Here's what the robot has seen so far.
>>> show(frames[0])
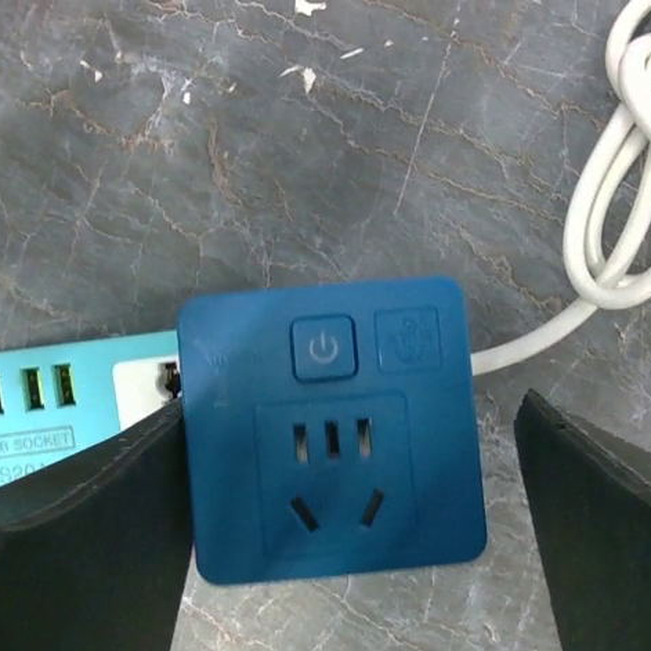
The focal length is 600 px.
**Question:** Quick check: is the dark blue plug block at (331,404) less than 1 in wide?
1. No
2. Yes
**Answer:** 1. No

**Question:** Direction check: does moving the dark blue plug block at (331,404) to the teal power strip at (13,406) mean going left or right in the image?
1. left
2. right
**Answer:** 1. left

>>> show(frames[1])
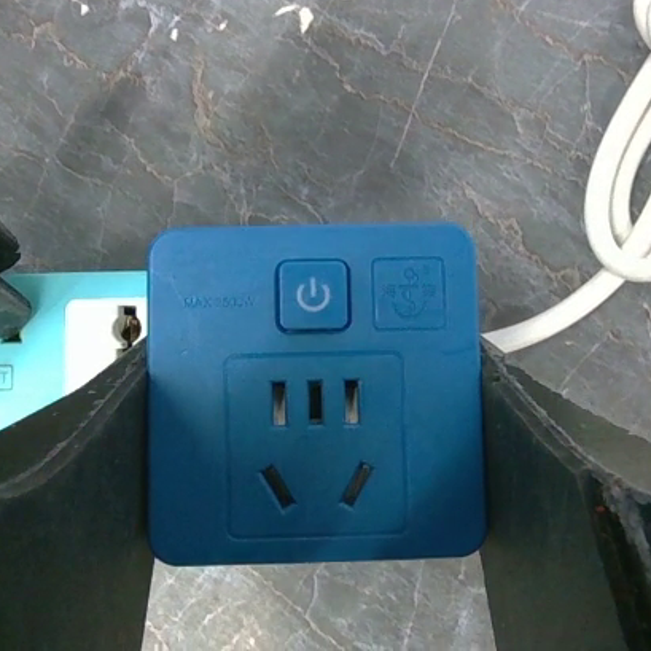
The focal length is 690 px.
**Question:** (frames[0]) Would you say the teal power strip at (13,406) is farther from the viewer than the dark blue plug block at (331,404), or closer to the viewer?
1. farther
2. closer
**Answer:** 1. farther

